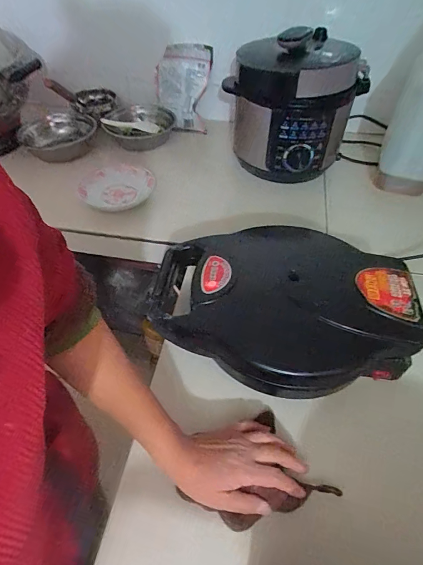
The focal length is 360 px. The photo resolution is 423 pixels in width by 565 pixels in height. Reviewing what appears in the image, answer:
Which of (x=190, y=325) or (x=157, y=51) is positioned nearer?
(x=190, y=325)

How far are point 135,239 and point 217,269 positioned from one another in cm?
27.8

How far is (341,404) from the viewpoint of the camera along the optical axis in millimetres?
537

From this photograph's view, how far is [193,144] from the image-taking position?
3.441ft

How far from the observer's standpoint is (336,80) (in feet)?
2.403

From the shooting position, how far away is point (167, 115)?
1041 mm

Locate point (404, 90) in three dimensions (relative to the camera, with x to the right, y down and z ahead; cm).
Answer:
(46.5, -46.1, 86.9)

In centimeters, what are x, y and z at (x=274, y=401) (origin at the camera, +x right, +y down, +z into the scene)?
(9.1, 17.0, 51.8)

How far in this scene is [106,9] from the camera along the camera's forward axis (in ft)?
3.292

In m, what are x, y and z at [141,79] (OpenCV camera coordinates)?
(-0.200, -0.580, 1.031)

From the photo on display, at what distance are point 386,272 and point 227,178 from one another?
0.573m

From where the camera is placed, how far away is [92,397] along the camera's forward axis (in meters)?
0.402

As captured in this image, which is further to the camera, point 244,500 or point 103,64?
point 103,64

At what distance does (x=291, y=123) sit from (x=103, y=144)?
0.521 m

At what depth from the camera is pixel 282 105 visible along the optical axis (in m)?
0.738

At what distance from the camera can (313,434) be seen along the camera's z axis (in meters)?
0.513

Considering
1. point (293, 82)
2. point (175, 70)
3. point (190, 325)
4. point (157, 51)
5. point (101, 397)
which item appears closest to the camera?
point (101, 397)

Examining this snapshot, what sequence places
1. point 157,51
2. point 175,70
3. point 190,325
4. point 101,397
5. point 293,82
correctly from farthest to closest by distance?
point 175,70, point 157,51, point 293,82, point 190,325, point 101,397

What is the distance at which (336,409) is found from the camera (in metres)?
0.533

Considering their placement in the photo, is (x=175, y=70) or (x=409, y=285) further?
(x=175, y=70)

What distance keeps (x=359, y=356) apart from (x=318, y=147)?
19.75 inches

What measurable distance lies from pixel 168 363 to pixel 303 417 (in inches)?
8.26

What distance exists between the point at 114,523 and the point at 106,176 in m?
0.718
